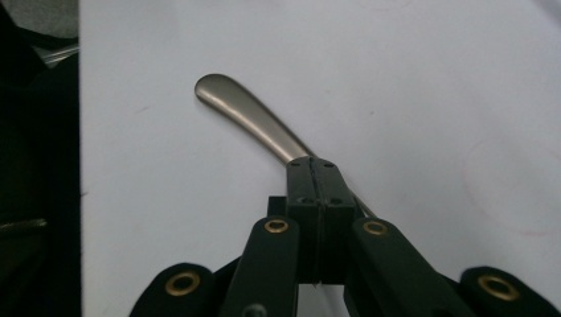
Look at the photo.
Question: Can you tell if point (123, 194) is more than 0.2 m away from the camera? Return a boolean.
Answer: false

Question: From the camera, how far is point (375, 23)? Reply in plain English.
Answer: Roughly 0.147 m from the viewpoint.

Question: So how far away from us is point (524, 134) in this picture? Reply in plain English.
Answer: It's roughly 0.115 m from the lens.

